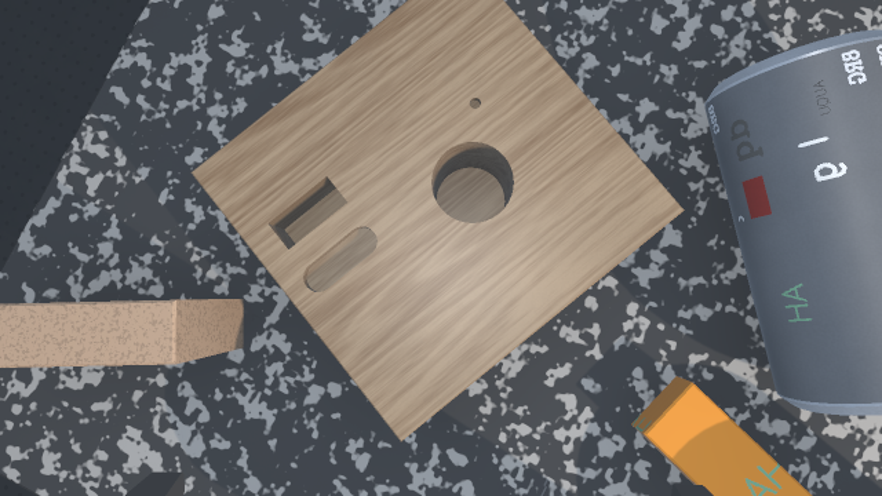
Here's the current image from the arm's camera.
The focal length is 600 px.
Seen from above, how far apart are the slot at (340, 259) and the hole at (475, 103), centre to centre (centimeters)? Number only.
7.3
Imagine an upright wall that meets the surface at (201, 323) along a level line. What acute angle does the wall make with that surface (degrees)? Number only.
0
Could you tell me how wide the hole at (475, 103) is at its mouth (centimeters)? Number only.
0.4
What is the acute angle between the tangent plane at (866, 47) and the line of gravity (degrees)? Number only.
85
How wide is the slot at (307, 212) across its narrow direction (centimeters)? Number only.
1.2
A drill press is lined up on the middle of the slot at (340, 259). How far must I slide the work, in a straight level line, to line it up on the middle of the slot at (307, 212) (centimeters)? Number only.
2.0
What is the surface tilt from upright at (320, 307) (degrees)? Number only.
90
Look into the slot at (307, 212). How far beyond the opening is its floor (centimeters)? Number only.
2.0
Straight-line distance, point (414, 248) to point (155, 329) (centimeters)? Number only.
8.9
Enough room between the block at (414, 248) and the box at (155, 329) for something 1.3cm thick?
yes
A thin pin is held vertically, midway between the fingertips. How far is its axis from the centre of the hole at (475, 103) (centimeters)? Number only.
10.9
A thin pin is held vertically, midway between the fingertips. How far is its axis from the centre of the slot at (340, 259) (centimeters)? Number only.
6.3
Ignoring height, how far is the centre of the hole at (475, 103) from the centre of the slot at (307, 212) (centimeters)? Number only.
7.1
